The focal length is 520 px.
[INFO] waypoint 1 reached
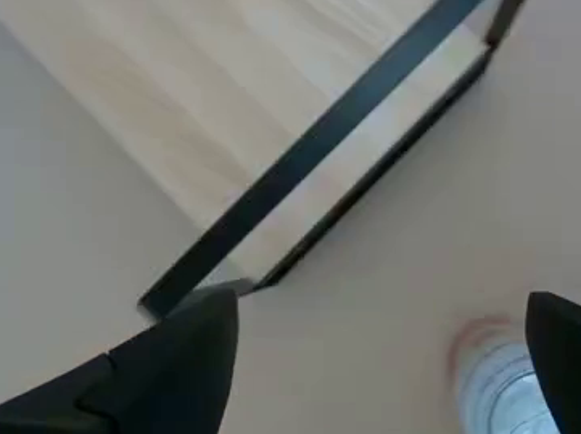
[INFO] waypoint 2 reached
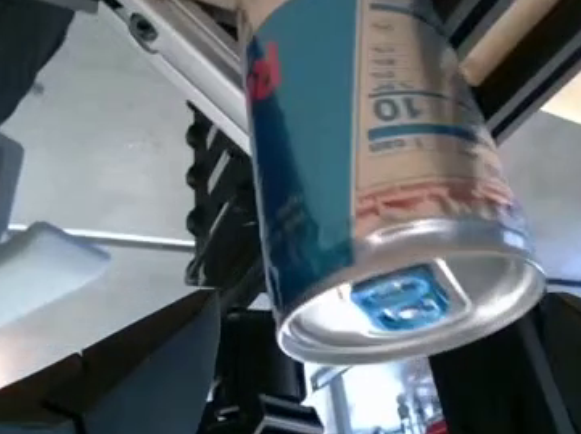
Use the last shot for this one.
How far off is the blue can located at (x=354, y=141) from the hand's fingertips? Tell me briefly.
I'd put it at 3.6 centimetres.

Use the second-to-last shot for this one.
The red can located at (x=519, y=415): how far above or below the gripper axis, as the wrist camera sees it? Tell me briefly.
I'd say 9.2 centimetres down.

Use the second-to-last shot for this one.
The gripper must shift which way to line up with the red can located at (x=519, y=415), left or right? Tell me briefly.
Should be right.

